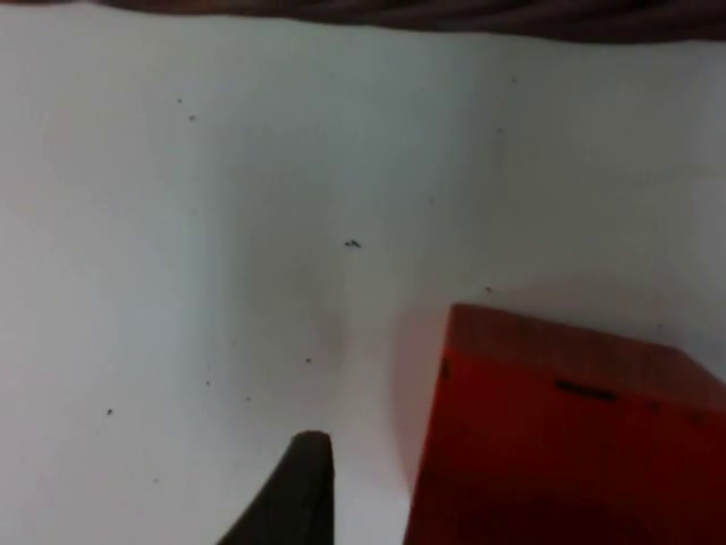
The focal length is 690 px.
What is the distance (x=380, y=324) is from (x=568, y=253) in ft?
0.141

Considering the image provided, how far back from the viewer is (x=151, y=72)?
0.155 m

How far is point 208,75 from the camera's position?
0.503ft

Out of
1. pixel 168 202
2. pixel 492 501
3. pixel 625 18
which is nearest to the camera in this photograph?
pixel 492 501

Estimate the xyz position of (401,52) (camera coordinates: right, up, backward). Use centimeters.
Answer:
(0.8, 5.0, -14.6)

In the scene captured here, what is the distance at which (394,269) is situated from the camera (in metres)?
0.152

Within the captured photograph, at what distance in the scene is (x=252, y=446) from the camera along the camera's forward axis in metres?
0.162

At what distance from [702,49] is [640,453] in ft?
0.276

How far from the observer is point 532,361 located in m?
0.110

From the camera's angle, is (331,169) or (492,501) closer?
(492,501)

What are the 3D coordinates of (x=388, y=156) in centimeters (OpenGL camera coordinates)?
(0.6, 2.9, -14.9)

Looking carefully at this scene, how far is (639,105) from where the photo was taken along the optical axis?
14.1 cm

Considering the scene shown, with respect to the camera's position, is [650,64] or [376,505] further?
[376,505]

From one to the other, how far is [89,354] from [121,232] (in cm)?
3.1

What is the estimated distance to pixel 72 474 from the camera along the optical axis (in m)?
0.170

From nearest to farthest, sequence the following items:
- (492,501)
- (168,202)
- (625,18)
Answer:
1. (492,501)
2. (625,18)
3. (168,202)

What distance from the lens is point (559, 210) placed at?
0.145 m

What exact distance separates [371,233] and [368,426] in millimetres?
44

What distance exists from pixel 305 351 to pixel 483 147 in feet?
0.196

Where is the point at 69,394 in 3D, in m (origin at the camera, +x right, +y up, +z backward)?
(-0.070, -0.025, -0.168)

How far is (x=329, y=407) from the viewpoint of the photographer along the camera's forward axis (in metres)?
0.158

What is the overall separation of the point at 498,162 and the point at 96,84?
0.300ft

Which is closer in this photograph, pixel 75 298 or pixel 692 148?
pixel 692 148
